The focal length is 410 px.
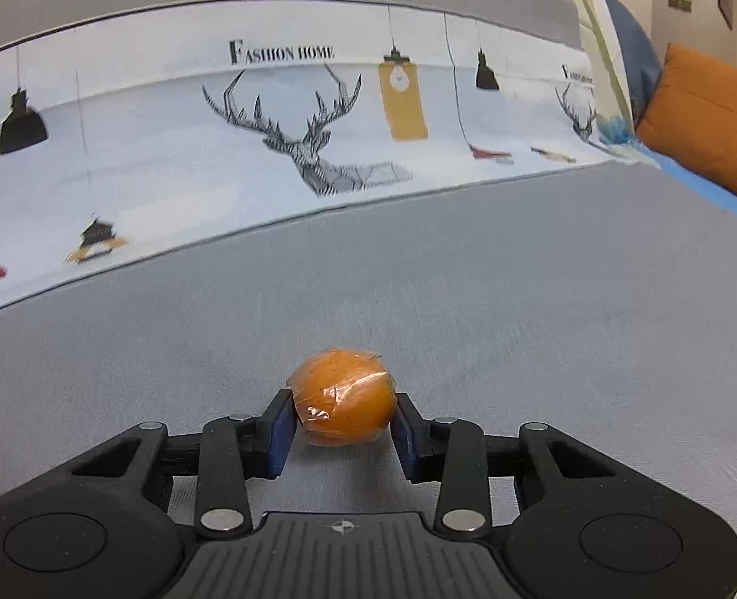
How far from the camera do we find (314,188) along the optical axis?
0.39 m

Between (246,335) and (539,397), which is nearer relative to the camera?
(539,397)

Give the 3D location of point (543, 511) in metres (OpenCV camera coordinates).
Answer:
(0.030, 0.035, 0.057)

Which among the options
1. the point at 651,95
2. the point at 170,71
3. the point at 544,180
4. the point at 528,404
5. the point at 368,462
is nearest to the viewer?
the point at 368,462

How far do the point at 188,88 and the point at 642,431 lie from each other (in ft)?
1.57

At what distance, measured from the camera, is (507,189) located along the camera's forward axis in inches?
17.03

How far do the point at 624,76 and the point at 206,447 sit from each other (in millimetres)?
1153

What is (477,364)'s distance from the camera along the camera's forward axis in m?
0.21

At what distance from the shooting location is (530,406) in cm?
18.3

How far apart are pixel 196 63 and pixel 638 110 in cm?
106.6

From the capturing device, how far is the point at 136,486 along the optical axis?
0.198 feet

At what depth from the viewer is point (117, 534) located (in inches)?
1.80

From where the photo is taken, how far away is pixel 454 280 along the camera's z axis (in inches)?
10.82

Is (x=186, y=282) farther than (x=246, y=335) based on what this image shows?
Yes

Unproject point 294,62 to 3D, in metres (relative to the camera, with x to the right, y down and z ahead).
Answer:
(-0.082, -0.274, 0.412)

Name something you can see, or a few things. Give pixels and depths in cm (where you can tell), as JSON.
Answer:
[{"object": "white printed cloth", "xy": [292, 130], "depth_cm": 43.0}, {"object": "plastic-wrapped orange", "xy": [344, 404], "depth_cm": 12.2}, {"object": "orange cushion", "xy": [719, 123]}]

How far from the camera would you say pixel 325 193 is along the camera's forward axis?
0.39 meters

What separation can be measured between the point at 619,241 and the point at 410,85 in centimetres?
33.0
